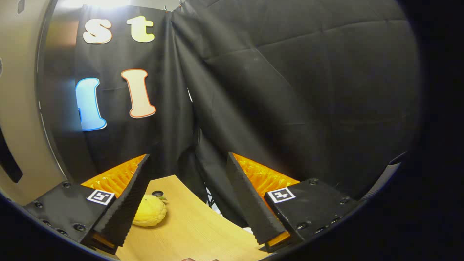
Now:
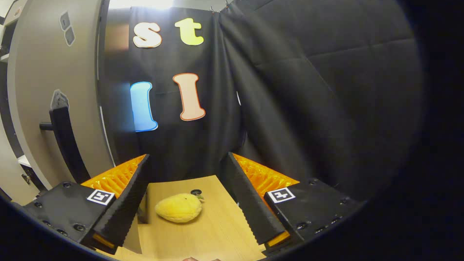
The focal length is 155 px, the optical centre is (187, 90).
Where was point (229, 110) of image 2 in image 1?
[181, 107]
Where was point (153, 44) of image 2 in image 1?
[103, 40]
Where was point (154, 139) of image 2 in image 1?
[103, 138]
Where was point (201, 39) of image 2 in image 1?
[152, 36]
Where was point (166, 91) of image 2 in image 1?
[115, 88]
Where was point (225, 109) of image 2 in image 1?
[177, 106]
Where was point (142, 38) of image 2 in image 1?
[92, 34]
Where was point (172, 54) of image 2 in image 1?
[122, 51]
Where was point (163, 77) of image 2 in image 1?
[111, 73]
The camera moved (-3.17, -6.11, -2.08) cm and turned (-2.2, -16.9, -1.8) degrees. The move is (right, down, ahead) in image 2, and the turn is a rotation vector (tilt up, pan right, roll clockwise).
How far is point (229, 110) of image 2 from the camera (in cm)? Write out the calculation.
In image 1: (181, 107)
Lens distortion: small
Corrected for the turn = (181, 107) rotated by (2.2, 16.9, 1.8) degrees = (227, 102)
Shift in y = 102 − 110 = -8 px, too small to triangulate
Depth ≈ 96.5 cm
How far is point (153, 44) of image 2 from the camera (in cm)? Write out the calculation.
In image 1: (103, 40)
Lens distortion: too large to triangulate
Depth ≈ 90.6 cm
